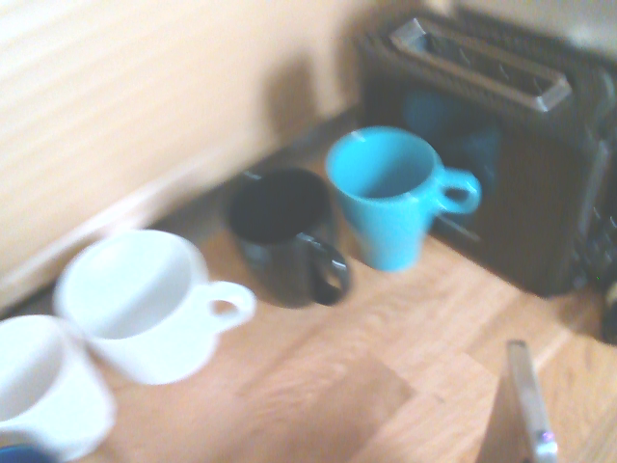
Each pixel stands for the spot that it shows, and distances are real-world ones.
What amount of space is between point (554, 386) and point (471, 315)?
0.076m

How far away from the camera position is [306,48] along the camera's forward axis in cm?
58.5

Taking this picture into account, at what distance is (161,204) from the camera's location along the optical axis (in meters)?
0.561

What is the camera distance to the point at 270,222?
0.482 m

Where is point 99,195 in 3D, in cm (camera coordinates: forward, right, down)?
(51.5, -18.4, -2.7)

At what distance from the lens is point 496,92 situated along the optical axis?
38.7cm

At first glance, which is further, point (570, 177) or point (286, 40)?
point (286, 40)

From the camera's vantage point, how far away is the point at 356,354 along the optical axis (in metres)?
0.445

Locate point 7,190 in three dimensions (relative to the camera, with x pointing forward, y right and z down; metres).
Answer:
(0.460, -0.236, -0.028)

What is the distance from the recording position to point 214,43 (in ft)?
1.680

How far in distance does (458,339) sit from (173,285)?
0.722 feet

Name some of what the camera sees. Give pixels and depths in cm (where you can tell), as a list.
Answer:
- handle [527, 400]
- black toaster [502, 144]: 39.6 cm
- black mug [284, 234]
- turquoise mug [387, 199]

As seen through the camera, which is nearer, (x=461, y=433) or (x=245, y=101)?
(x=461, y=433)

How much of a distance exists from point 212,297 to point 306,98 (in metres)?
0.286

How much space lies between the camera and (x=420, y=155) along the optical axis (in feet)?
1.464

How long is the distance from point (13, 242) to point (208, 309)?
0.618ft

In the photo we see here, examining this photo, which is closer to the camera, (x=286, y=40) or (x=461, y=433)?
(x=461, y=433)

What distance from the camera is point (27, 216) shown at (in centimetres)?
48.2
